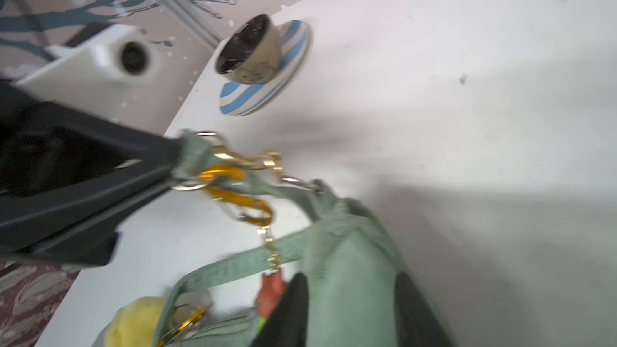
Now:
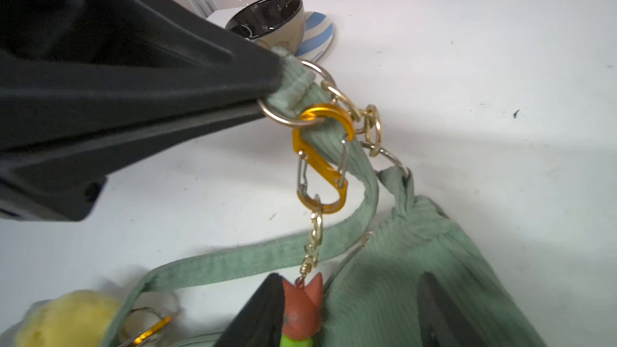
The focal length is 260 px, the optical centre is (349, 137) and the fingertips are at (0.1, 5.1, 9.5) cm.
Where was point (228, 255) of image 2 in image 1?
[237, 259]
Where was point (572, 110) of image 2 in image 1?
[518, 61]
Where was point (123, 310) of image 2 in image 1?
[166, 308]
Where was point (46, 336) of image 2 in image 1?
[122, 331]
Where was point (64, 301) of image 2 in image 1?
[131, 306]
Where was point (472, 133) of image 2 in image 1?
[422, 111]
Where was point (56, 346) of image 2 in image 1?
[129, 337]
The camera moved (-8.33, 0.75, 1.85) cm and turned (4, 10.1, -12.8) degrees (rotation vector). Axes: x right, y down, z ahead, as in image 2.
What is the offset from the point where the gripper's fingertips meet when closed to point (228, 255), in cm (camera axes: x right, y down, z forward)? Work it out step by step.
Match in image 1: (237, 259)
Lens distortion: small
With the camera's turn undone = (237, 259) rotated by (-4, -10.1, 12.8) degrees = (141, 259)
Disparity in x = 141 - 228 = -87 px
Pixels from centre = 141 - 349 = -208 px
Depth = (focal length · move right - pixels from centre · move ahead) / disparity = (260 · (-8.33) - (-208) · 1.85) / (-87) = (-2165.8 - (-384.8)) / (-87) = -1781 / (-87) = 20.5 cm
Right of the camera ≈ -9.6 cm
Down from the camera ≈ 8.6 cm
Offset = (right, down, depth) - fingertips = (-9.6, 8.6, 20.5) - (0.1, 5.1, 9.5) = (-9.7, 3.5, 11.0) cm
Is that point where the fingertips would close? no
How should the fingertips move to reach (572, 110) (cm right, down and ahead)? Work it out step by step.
Match in image 1: (518, 61)
Lens distortion: small
With the camera's turn undone = (518, 61) rotated by (-4, -10.1, 12.8) degrees = (467, 117)
Disparity in x = 467 - 572 = -105 px
Pixels from centre = 467 - 349 = 118 px
Depth = (focal length · move right - pixels from centre · move ahead) / disparity = (260 · (-8.33) - 118 · 1.85) / (-105) = (-2165.8 - 218.3) / (-105) = -2384.1 / (-105) = 22.7 cm
Right of the camera ≈ 19.6 cm
Down from the camera ≈ -2.2 cm
Offset = (right, down, depth) - fingertips = (19.6, -2.2, 22.7) - (0.1, 5.1, 9.5) = (19.5, -7.3, 13.2) cm
Is that point where the fingertips would close? no
